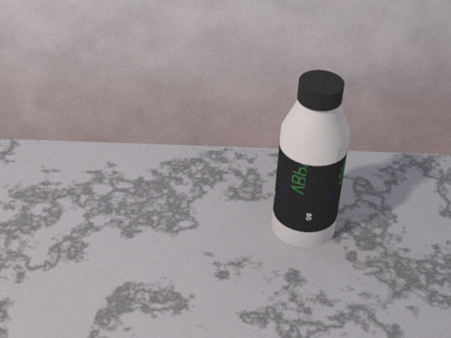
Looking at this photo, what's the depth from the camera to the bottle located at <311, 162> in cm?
57.1 cm
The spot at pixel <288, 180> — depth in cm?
58.9 cm
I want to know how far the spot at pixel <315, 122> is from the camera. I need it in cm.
56.0 cm
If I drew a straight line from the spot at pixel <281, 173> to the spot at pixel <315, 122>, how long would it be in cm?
5.2 cm
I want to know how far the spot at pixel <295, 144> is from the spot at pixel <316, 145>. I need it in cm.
1.4 cm
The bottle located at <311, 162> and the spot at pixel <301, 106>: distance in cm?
3.8 cm
